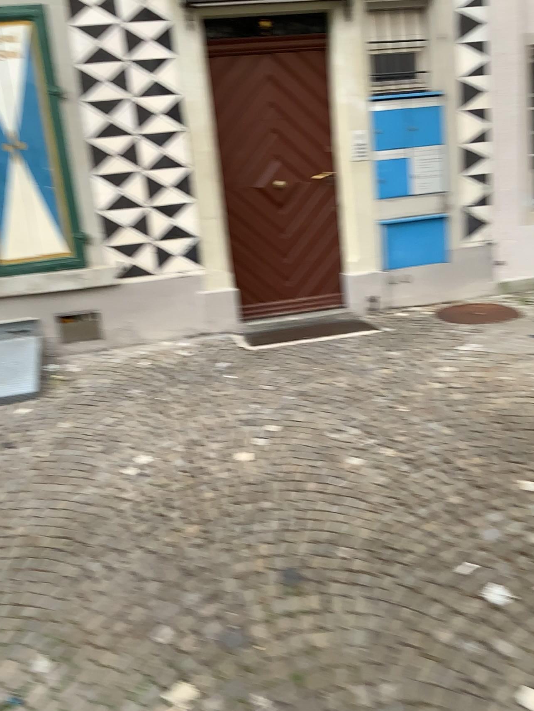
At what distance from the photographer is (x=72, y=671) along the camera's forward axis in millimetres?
2088

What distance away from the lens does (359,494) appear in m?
2.89

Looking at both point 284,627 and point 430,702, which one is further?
point 284,627

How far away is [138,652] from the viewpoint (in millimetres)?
2131

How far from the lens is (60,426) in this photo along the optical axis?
13.3 feet

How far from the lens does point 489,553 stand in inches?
95.0

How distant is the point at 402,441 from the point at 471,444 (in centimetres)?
32

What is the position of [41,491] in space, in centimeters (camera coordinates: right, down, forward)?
(-111, 67, 326)

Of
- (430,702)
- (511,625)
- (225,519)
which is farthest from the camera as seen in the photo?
(225,519)

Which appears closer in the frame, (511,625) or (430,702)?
(430,702)

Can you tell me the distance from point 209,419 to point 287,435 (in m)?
0.55

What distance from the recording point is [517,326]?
4.94m

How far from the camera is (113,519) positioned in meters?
2.92

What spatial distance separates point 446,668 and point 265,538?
91 centimetres

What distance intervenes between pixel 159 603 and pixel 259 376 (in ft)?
7.38

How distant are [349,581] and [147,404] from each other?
220 centimetres

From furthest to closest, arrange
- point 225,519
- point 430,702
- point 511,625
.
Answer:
point 225,519 → point 511,625 → point 430,702

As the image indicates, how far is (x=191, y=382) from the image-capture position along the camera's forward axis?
4507 millimetres

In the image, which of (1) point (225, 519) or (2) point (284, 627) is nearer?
(2) point (284, 627)

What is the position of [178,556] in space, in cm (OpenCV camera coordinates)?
(-35, 79, 260)

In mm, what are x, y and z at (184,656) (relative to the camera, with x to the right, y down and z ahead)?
(-258, 948, 2094)

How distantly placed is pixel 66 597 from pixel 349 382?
2.25 metres

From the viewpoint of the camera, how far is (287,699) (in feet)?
6.19
